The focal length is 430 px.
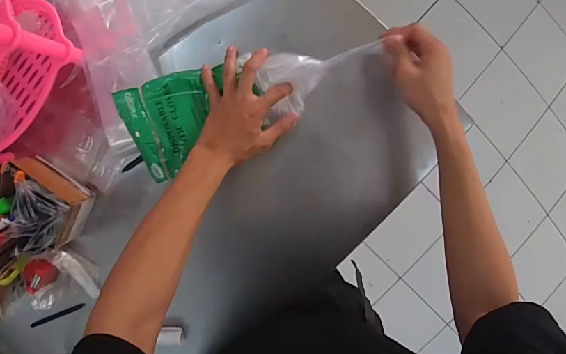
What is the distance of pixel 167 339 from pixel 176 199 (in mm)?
294

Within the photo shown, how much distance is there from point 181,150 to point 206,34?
0.18 metres

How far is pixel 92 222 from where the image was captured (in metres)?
0.67

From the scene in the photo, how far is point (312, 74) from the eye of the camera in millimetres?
578

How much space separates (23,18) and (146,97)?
25.7cm

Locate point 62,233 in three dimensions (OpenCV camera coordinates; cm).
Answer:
(-32.8, 8.3, 57.4)

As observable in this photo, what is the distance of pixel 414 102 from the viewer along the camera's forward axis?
0.49 m

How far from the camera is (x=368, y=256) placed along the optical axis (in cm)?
156.9

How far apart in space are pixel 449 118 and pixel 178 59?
0.39 meters

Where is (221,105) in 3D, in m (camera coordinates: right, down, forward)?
(-0.083, -0.098, 0.574)

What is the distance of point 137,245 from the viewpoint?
0.41 metres

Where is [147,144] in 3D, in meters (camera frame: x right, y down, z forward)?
(-0.194, -0.048, 0.591)

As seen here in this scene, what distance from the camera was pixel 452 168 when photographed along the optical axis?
0.47m

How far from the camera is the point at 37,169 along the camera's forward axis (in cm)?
58.2

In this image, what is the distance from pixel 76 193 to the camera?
59.8 centimetres

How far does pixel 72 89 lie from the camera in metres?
0.65
